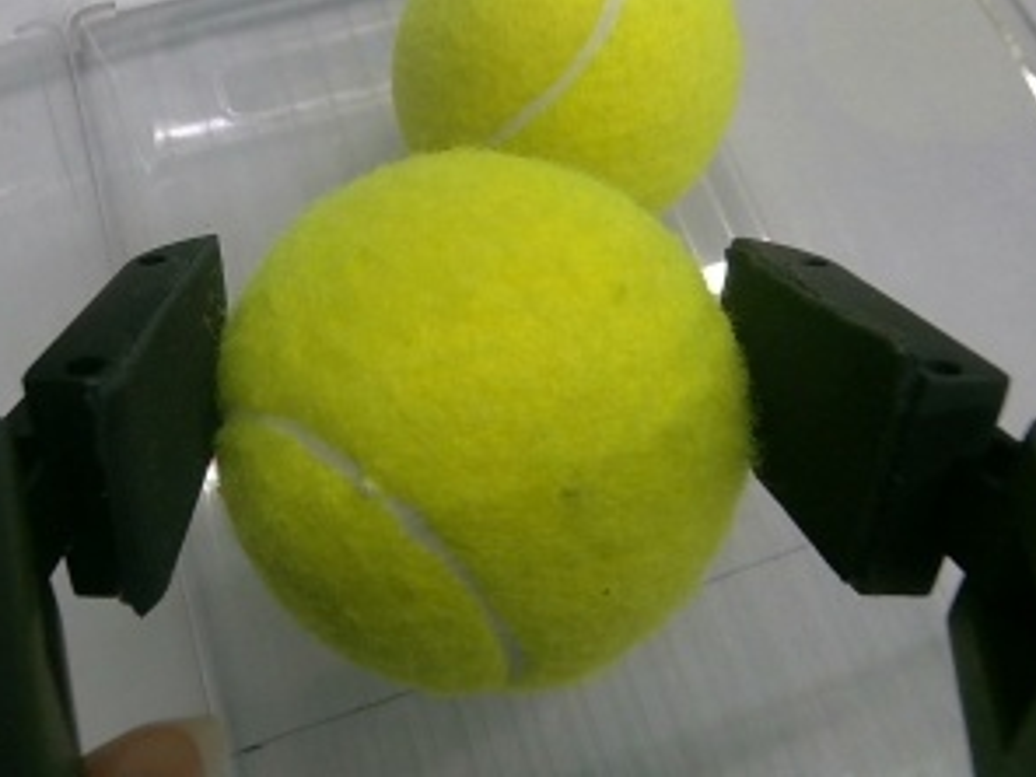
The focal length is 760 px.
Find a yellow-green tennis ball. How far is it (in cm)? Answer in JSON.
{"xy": [481, 439], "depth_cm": 8.1}
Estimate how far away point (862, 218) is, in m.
0.188
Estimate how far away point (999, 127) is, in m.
0.199
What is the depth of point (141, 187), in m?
0.188
